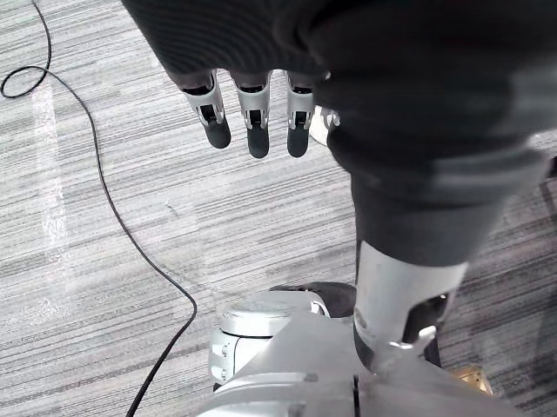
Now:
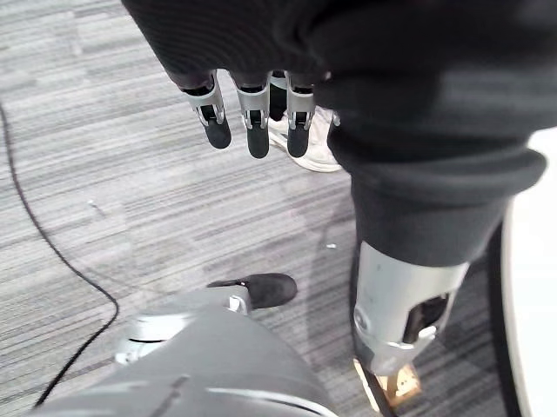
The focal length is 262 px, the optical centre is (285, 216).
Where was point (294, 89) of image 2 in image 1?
on the gripper
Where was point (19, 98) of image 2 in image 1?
[106, 108]
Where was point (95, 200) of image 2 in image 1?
[170, 201]
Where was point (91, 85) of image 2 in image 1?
[167, 95]
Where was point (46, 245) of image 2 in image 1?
[128, 241]
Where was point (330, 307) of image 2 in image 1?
hidden
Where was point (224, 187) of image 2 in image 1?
[286, 191]
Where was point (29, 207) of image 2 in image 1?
[114, 205]
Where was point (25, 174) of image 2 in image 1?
[111, 176]
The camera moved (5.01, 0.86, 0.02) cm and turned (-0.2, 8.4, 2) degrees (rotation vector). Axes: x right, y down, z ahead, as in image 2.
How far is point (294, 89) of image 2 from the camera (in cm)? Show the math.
Match in image 1: it moves with the camera, so can't triangulate
Depth by eye: about 14.6 cm
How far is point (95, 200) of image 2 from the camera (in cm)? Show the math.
Match in image 1: (170, 201)
Lens distortion: small
Corrected for the turn = (170, 201) rotated by (0.2, -8.4, -2) degrees = (120, 204)
Disparity in x = 120 - 95 = 25 px
Pixels from centre = 120 - 285 = -165 px
Depth = (focal length * move right - pixels from centre * move ahead) / disparity = (262 * 5.01 - (-165) * 0.02) / 25 = (1312.62 - (-3.3)) / 25 = 1315.92 / 25 = 52.6 cm
